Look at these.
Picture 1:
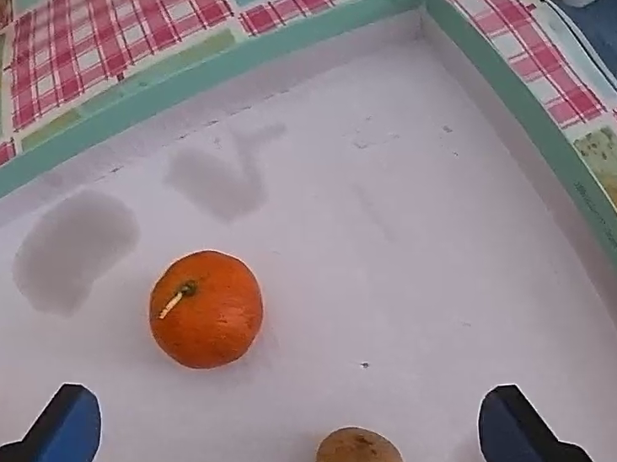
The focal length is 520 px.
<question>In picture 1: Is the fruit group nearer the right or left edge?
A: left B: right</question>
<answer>A</answer>
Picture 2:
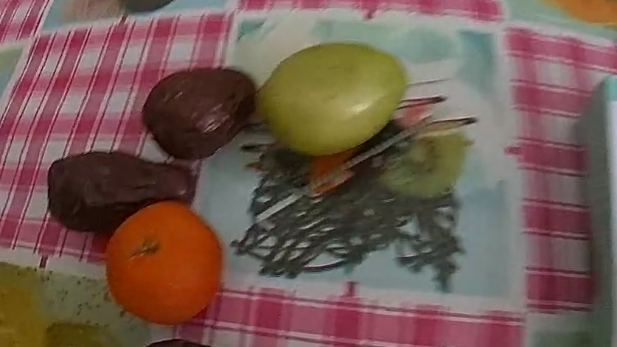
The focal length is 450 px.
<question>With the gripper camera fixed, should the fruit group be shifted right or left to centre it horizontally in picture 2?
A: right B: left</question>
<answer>A</answer>
